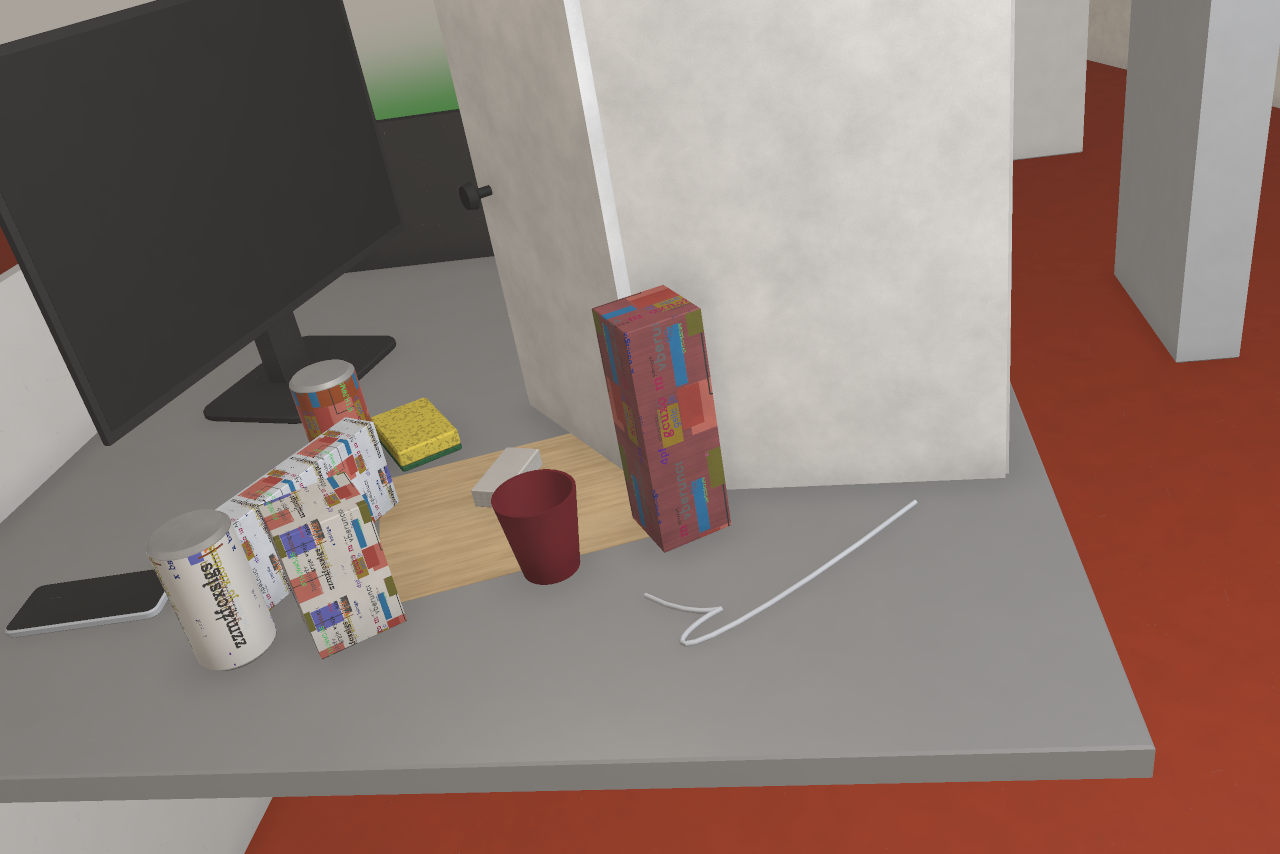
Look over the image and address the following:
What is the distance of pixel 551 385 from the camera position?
44.20 inches

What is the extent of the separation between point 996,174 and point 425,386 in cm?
73.3

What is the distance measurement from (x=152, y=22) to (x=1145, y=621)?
1604 mm

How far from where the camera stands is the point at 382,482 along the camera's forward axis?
3.427 feet

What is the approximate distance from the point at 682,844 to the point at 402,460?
70.9cm

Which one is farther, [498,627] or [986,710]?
[498,627]

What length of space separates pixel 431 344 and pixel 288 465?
45.8 centimetres

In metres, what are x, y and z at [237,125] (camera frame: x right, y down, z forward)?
(-0.466, -0.349, 1.238)

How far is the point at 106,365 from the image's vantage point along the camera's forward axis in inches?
42.34

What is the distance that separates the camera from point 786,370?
3.026ft

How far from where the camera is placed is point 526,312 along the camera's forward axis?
1101 millimetres

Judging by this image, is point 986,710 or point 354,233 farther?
point 354,233

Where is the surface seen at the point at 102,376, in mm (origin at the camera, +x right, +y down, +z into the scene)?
(-538, -51, 1071)

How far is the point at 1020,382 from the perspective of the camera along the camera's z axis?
2390mm

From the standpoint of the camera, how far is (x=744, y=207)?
854 millimetres

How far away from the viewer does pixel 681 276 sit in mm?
893

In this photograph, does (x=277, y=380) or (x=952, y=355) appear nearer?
(x=952, y=355)
